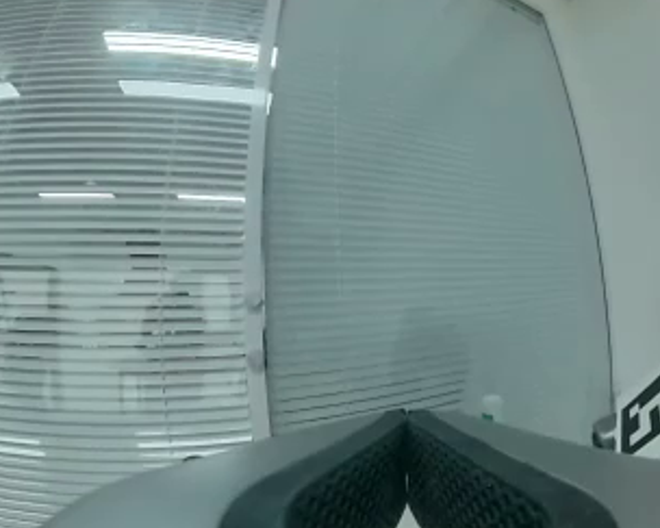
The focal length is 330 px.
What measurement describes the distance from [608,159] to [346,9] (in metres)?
1.048

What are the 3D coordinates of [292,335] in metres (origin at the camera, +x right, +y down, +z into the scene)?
(-0.075, 0.137, 0.631)

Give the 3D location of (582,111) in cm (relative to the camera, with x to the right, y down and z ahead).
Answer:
(98.2, -62.7, 98.7)

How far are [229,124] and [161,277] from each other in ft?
1.076

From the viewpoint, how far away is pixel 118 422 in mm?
538

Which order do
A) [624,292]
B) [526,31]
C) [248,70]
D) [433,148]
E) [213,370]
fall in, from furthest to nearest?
[526,31] > [624,292] > [433,148] > [248,70] > [213,370]

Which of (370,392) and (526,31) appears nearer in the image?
(370,392)

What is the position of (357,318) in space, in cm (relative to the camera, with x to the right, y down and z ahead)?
(5.4, 11.2, 66.6)

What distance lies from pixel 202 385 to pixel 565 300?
3.253ft

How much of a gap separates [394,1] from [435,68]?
10.36 inches

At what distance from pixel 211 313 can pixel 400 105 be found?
650 millimetres

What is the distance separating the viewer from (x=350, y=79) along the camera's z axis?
743 mm

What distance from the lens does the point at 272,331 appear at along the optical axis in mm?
625

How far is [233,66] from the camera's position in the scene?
0.676m

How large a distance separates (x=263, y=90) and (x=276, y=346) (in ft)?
1.764

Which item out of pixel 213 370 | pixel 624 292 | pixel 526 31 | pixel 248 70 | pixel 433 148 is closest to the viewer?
pixel 213 370

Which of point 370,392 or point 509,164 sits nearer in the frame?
point 370,392

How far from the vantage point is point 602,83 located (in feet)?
2.945

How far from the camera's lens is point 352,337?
65.9 cm

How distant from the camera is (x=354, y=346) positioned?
0.656 meters

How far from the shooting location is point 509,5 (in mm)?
992

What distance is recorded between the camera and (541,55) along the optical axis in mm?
995

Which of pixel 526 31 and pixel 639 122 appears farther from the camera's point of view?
pixel 526 31
